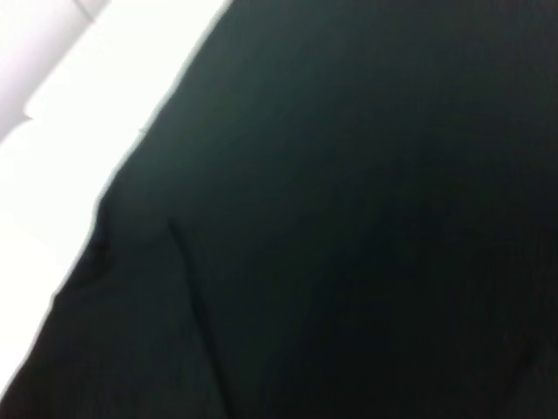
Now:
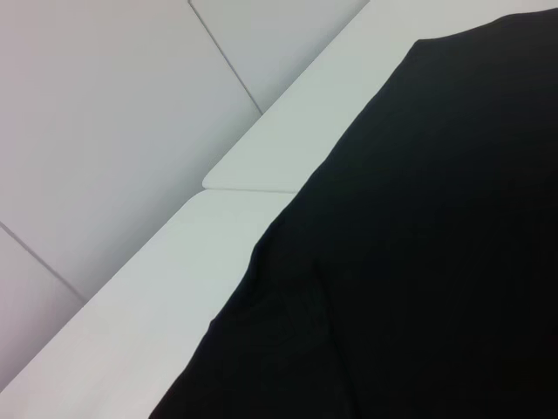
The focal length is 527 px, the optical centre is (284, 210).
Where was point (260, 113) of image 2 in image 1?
[88, 19]
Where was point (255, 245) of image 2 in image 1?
[96, 200]
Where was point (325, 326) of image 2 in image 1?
[186, 300]
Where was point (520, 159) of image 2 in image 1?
[379, 104]
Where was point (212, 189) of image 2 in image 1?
[36, 120]
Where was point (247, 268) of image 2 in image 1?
[90, 227]
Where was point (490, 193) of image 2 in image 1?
[351, 144]
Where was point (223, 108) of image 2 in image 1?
[42, 15]
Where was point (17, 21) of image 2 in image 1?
out of view
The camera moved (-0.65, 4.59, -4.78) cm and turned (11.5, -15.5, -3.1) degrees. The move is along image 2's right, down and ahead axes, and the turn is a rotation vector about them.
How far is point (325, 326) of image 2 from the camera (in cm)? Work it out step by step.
Same point in image 1: (186, 300)
Lens distortion: small
With the camera's turn undone = (186, 300) rotated by (-11.5, 15.5, 3.1) degrees = (321, 411)
Shift in y = 411 - 326 = 85 px
Pixels from centre = 411 - 210 = 201 px
Depth = (focal length × move down - pixels from centre × move ahead) / shift = (527 × 4.59 - 201 × (-4.78)) / 85 = (2418.93 - (-960.78)) / 85 = 3379.71 / 85 = 39.8 cm
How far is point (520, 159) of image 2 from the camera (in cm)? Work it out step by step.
Same point in image 1: (379, 104)
Lens distortion: small
With the camera's turn undone = (379, 104) rotated by (-11.5, 15.5, 3.1) degrees = (538, 217)
Shift in y = 217 - 159 = 58 px
Pixels from centre = 217 - 210 = 7 px
Depth = (focal length × move down - pixels from centre × move ahead) / shift = (527 × 4.59 - 7 × (-4.78)) / 58 = (2418.93 - (-33.46)) / 58 = 2452.39 / 58 = 42.3 cm
